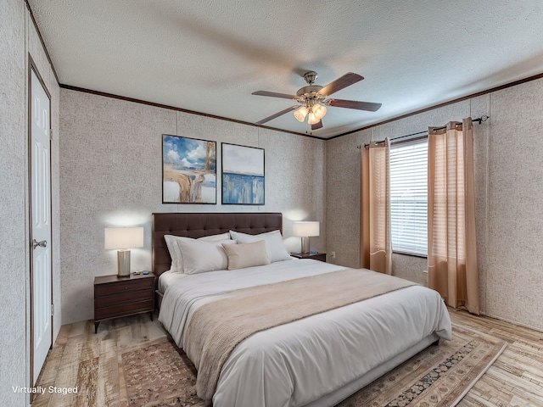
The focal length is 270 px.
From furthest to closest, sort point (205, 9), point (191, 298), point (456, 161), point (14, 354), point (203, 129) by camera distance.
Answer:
1. point (203, 129)
2. point (456, 161)
3. point (191, 298)
4. point (205, 9)
5. point (14, 354)

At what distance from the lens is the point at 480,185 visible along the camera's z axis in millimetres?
3199

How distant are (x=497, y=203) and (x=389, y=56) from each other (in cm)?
214

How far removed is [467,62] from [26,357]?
13.8 feet

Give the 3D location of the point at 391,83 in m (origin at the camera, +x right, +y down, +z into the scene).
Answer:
(1.34, -1.34, 2.97)

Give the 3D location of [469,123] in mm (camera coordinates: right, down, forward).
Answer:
(2387, -966, 3203)

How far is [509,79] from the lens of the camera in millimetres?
2891

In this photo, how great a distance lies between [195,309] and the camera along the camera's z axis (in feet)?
6.92

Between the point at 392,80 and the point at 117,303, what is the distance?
12.6 feet

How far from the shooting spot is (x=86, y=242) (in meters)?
3.08

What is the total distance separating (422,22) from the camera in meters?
1.98

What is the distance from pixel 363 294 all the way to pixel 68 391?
2341 millimetres

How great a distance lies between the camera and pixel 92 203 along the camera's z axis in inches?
122

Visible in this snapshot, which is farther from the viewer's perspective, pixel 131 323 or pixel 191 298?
pixel 131 323

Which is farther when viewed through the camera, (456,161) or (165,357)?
(456,161)

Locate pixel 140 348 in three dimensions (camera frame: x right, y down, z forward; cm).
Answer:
(-124, 136, 251)

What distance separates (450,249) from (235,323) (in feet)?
9.88

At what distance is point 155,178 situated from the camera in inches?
138

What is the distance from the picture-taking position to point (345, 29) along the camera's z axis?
2.04 m

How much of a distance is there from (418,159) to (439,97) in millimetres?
856

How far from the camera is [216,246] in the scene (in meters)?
3.34

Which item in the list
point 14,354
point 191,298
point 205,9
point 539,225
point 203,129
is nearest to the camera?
point 14,354
